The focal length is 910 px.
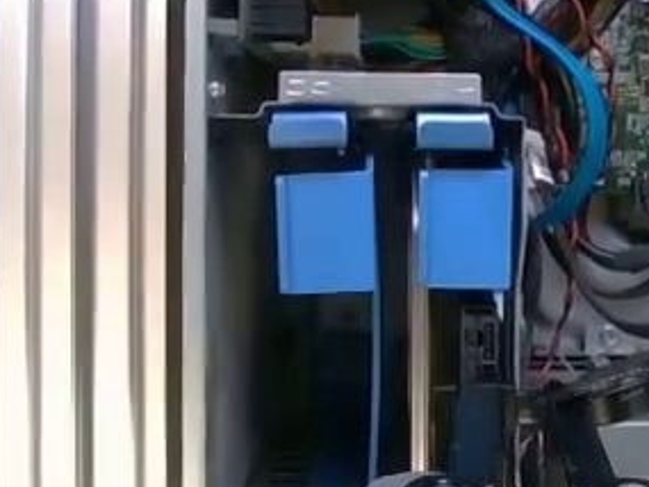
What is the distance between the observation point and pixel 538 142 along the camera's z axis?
0.273 metres

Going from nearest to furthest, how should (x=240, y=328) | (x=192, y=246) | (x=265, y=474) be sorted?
(x=192, y=246) < (x=240, y=328) < (x=265, y=474)

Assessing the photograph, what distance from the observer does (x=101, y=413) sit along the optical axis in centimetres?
36.1

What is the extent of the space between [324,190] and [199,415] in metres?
0.053

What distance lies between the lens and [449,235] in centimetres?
19.5

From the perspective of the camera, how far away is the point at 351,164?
200mm

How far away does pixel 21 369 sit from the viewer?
0.361 meters

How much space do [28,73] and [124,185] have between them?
0.055m

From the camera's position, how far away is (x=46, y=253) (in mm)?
357

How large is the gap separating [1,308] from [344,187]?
20.7 cm

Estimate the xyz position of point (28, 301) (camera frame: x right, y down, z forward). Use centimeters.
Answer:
(-11.0, 2.1, 35.8)

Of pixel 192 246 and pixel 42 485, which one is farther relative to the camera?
pixel 42 485

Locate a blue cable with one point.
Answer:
(586, 89)

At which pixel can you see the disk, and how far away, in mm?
(465,228), 195 mm

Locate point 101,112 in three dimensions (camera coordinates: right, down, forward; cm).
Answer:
(-8.3, -5.0, 35.2)

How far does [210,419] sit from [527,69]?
137 millimetres

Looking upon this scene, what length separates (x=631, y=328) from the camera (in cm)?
34.2

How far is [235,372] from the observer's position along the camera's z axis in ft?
0.796

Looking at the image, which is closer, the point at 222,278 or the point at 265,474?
the point at 222,278
